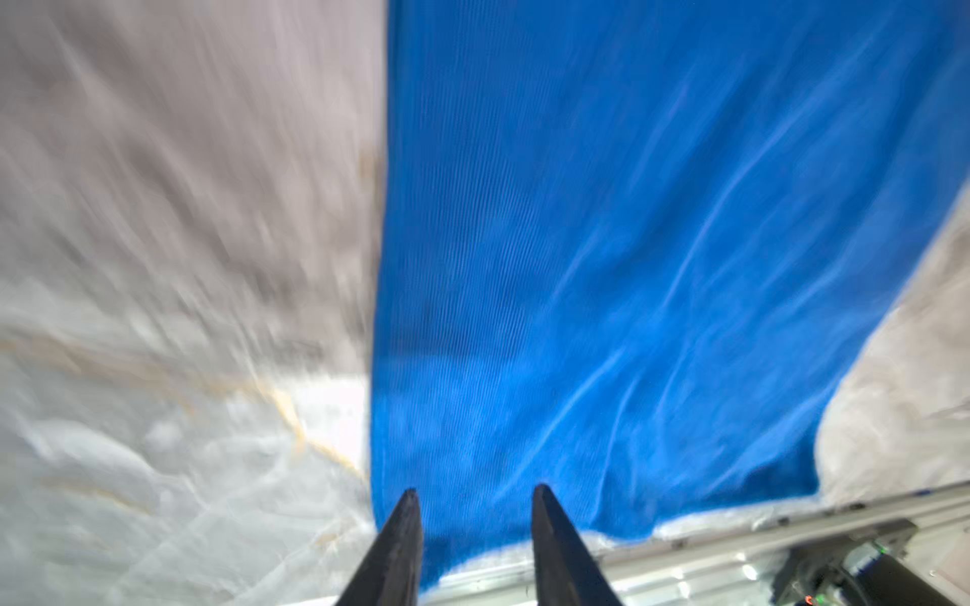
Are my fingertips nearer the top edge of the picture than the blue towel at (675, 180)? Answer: nope
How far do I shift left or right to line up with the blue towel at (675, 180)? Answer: right: 7.4 cm
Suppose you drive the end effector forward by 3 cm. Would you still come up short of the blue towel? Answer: yep
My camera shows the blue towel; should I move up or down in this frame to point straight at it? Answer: up
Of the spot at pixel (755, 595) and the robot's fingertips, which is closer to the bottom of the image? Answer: the spot at pixel (755, 595)
